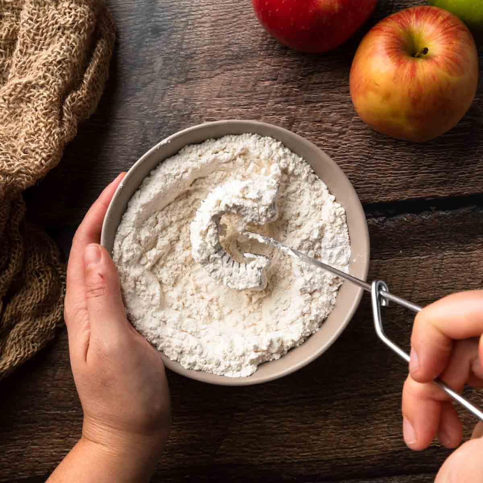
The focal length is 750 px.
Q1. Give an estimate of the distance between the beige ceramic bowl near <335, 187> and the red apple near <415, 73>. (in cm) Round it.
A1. Just about 8 cm.

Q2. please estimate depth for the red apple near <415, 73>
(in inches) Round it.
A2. That's 17 in.

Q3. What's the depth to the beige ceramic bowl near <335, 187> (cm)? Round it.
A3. It's 46 cm away.

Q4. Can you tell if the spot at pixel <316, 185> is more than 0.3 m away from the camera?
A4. Yep.

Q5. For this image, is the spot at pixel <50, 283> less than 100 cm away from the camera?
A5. Yep.

